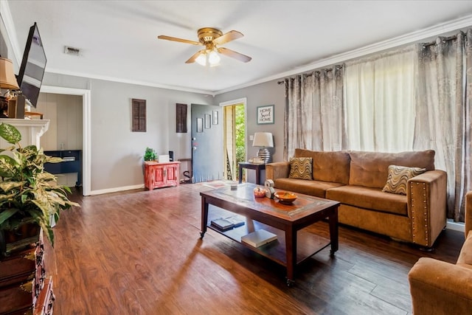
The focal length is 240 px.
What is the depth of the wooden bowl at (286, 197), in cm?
222.1
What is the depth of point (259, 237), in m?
2.180
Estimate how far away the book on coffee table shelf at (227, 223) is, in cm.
257.6
